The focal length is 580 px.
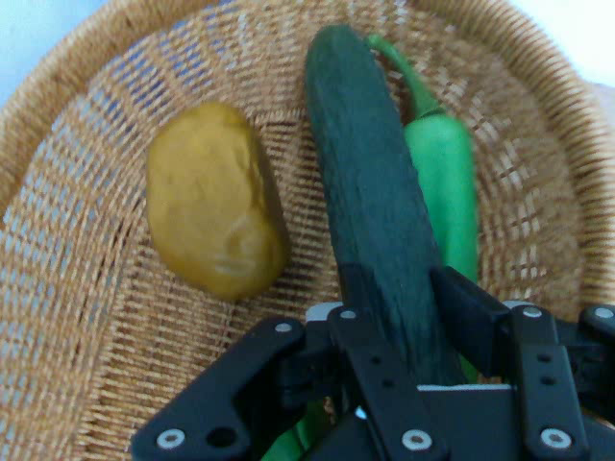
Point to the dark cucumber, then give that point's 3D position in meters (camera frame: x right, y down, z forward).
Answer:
(375, 201), at (0.021, -0.009, 0.185)

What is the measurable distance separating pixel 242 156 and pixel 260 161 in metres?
0.012

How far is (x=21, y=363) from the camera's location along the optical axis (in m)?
0.282

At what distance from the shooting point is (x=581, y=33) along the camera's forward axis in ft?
1.039

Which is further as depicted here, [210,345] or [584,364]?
[210,345]

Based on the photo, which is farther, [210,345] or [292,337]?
[210,345]

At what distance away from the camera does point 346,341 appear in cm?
11.9

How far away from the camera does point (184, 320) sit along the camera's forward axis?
297 mm

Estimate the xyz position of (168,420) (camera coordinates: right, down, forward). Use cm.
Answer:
(-2.3, 3.2, 9.8)

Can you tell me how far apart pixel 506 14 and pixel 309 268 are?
14.7 centimetres

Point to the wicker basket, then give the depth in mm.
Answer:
(87, 317), 296 mm

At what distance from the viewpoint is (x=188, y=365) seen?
0.291m

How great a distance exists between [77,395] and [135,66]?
16.8 cm

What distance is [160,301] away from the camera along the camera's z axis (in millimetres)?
301

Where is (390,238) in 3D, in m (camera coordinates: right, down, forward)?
(0.025, 0.003, 0.179)

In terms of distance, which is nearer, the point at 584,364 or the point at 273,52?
the point at 584,364

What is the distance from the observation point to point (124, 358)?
29.3 centimetres

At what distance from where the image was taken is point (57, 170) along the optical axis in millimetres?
297
